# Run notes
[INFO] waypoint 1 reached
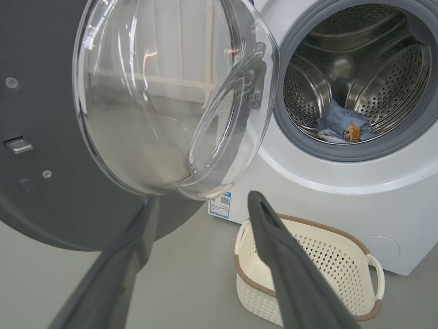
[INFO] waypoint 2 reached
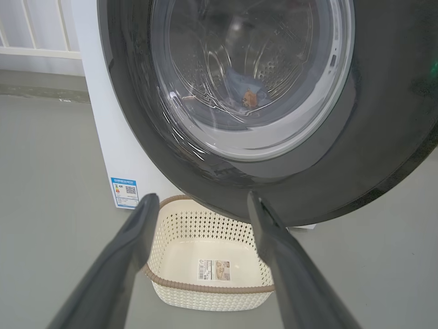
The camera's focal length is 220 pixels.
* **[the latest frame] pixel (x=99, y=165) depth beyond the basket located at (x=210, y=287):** 384mm
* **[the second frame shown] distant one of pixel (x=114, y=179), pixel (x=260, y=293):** Pixel (x=114, y=179)
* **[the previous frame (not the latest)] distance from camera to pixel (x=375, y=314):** 388mm
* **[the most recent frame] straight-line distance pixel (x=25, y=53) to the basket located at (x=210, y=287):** 1310mm
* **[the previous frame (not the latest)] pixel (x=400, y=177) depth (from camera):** 473mm
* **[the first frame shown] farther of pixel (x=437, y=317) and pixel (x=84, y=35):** Pixel (x=437, y=317)
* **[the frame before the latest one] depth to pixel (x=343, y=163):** 510mm
